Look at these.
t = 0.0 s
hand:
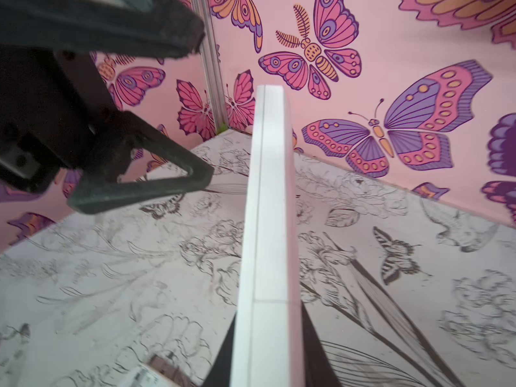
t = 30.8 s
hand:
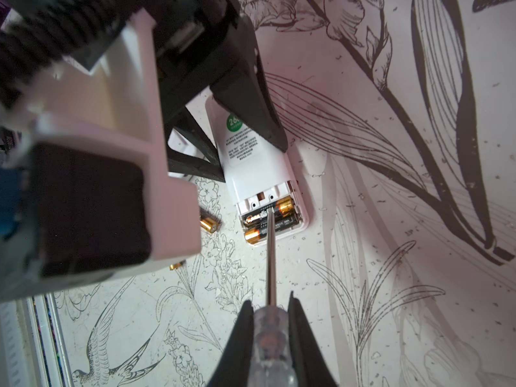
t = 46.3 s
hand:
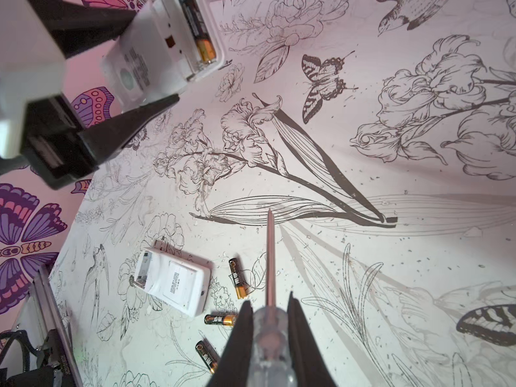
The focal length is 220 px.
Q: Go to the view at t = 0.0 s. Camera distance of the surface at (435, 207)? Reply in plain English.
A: Approximately 14.8 inches.
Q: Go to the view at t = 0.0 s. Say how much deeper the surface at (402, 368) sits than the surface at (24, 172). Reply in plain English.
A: My estimate is 4.2 inches.
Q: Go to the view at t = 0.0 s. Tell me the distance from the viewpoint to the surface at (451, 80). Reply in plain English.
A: That's 12.6 inches.
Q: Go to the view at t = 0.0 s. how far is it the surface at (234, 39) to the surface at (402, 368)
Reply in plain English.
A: Looks like 26.1 inches.
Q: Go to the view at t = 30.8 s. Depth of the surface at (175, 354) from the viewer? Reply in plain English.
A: Maybe 8.4 inches.
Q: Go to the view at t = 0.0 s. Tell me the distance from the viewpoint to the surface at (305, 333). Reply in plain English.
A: That's 2.9 inches.
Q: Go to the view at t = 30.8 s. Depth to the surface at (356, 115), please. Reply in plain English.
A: The camera is 6.1 inches from the surface at (356, 115).
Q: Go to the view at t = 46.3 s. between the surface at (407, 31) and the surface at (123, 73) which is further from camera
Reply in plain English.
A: The surface at (407, 31) is further.
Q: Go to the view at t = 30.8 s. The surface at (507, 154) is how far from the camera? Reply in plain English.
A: It's 4.6 inches away.
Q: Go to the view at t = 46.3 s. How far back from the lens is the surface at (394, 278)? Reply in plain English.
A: Approximately 7.1 inches.
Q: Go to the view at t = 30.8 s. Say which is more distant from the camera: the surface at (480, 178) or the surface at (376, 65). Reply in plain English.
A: The surface at (376, 65) is farther.
